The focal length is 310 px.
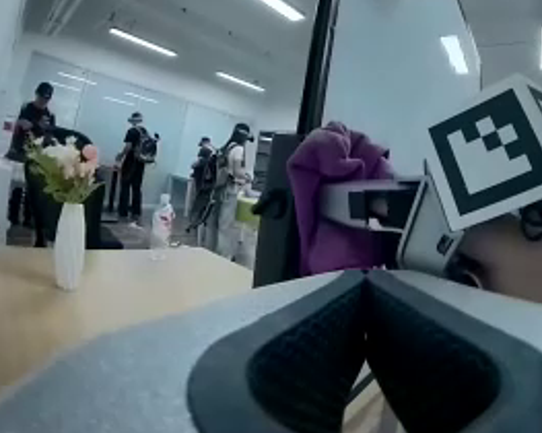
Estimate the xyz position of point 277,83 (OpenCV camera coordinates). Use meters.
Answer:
(0.042, -2.677, 6.062)

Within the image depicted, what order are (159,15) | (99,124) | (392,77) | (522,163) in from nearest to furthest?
(522,163) < (392,77) < (159,15) < (99,124)

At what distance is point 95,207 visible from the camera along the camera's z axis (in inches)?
55.65

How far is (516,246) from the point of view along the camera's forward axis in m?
0.15

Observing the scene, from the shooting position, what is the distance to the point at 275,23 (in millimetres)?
4347

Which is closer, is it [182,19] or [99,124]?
[182,19]

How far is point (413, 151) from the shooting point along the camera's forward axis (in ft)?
1.55

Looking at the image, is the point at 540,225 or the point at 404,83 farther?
the point at 404,83

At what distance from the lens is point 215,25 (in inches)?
189.39

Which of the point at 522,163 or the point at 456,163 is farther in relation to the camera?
the point at 456,163

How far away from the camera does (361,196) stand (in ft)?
0.68

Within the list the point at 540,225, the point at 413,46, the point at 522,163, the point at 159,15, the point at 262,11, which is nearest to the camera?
the point at 522,163

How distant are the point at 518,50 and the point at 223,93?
5.25 metres

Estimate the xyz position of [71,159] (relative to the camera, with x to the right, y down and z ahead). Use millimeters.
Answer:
(-472, -105, 711)

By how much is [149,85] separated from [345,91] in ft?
19.50

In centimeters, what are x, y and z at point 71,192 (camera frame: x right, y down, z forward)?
(-46.9, -3.2, 72.4)

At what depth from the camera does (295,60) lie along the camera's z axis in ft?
19.77

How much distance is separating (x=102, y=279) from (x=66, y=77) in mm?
5159

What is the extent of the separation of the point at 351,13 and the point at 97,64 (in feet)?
19.41

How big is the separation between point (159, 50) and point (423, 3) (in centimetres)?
574.8

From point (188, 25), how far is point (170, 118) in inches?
66.17

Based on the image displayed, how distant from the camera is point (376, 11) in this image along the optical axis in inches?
12.39

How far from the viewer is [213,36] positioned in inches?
197.26
